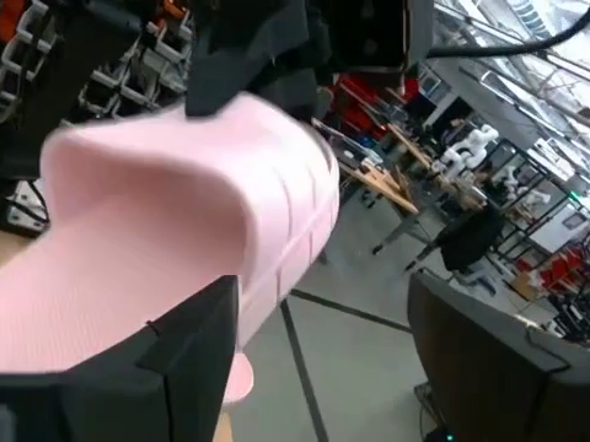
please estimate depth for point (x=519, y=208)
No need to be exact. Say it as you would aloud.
Five hundred twelve centimetres
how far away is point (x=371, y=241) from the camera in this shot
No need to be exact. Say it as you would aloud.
Four hundred thirty-one centimetres
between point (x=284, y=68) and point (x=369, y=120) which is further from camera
Point (x=369, y=120)
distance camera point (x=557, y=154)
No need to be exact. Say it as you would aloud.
Four hundred ninety-five centimetres
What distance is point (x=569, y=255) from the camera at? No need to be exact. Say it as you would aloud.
Four hundred seventy-seven centimetres
